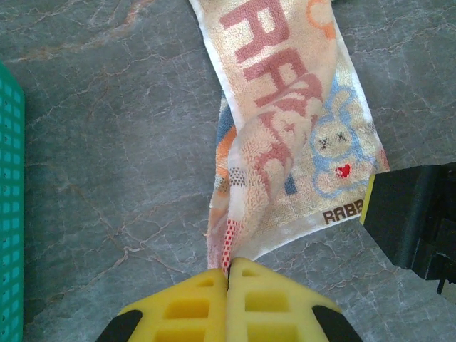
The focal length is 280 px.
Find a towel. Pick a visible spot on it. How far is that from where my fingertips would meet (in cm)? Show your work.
Where the fingertips would meet: pixel (228, 275), depth ≈ 9.4 cm
Towel: pixel (298, 92), depth ≈ 20.7 cm
Forward = object depth − fingertip depth = 20.7 − 9.4 = 11.3 cm
Right of the fingertips ≈ 5.3 cm
Down from the fingertips ≈ -9.4 cm
Total distance = √(forward² + right² + down²) = √(11.3² + 5.3² + (-9.4)²) = 15.6 cm
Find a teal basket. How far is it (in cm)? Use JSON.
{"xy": [11, 94], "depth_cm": 18.3}
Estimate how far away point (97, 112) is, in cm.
21.1
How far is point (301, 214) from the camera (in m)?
0.211
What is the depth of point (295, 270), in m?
0.212
